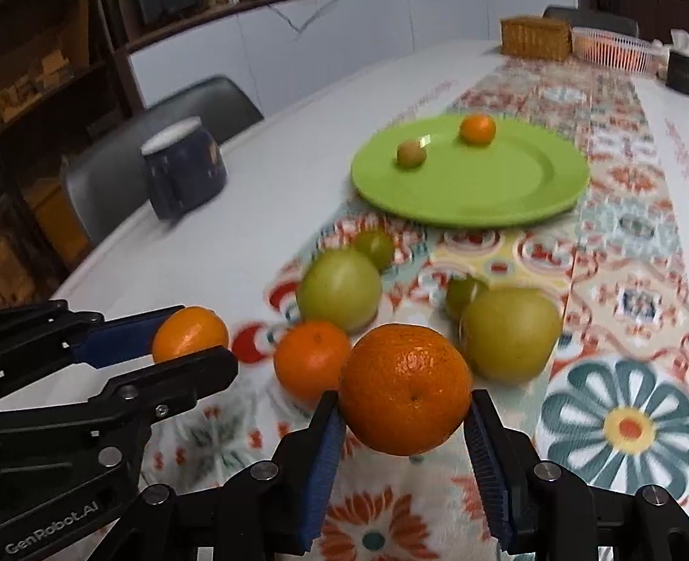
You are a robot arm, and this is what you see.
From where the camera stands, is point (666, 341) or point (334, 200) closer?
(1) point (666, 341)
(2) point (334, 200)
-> 1
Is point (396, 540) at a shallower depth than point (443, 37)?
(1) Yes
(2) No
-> 1
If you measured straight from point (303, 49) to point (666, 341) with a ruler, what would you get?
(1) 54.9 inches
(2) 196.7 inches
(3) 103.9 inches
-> 1
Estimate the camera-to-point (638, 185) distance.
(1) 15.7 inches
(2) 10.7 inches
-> 2
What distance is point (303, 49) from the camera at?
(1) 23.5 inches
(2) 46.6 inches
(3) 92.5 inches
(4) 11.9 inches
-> 2
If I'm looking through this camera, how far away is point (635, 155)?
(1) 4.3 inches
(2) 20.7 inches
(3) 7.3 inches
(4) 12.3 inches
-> 4
